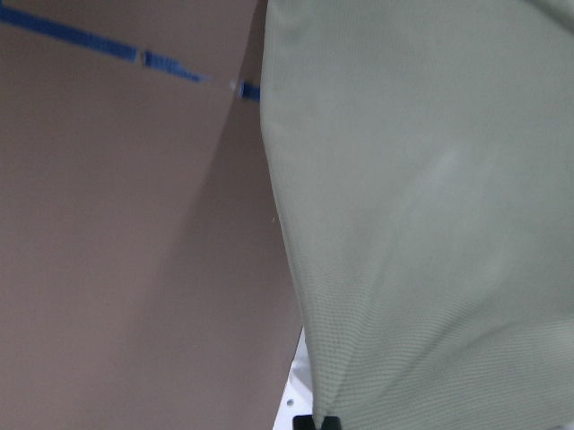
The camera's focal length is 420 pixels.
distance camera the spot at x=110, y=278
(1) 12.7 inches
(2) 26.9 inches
(1) 12.7 inches
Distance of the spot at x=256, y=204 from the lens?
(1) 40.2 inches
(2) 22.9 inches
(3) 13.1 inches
(3) 13.1 inches
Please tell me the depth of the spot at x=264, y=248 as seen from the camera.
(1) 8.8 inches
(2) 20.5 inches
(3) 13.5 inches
(3) 13.5 inches
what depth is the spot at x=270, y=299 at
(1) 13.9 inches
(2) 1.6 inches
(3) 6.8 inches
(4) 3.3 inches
(1) 13.9 inches
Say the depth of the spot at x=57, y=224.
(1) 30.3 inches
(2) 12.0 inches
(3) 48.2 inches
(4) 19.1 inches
(2) 12.0 inches
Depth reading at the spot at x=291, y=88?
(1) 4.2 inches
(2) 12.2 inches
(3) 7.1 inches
(2) 12.2 inches
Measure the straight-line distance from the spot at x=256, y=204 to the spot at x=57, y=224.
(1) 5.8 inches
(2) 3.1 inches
(1) 5.8 inches
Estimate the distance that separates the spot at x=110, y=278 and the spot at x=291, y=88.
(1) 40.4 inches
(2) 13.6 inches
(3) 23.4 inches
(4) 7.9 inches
(4) 7.9 inches
